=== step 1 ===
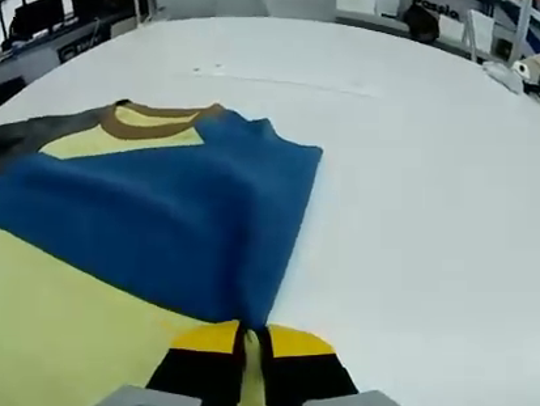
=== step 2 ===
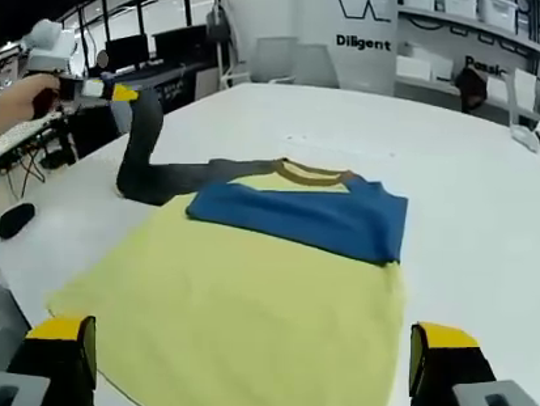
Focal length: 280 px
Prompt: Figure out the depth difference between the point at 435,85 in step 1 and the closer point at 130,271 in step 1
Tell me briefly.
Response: 24.9 cm more distance.

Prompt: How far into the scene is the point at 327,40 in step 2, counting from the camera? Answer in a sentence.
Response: Its depth is about 230.1 cm.

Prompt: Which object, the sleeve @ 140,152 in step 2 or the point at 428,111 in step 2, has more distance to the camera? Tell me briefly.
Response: The point at 428,111 in step 2.

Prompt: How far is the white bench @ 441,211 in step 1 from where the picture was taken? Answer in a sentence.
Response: The white bench @ 441,211 in step 1 sits about 17.9 cm away.

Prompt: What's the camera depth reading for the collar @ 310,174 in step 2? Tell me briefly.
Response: Maybe 46.2 cm.

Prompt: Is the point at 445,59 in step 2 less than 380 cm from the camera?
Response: yep

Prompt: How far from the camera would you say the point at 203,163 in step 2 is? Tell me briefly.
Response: Roughly 52.5 cm from the viewpoint.

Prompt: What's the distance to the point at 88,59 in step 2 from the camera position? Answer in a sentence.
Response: It's 402.6 cm away.

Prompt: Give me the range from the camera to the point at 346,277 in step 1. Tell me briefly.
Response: Depth: 14.3 cm.

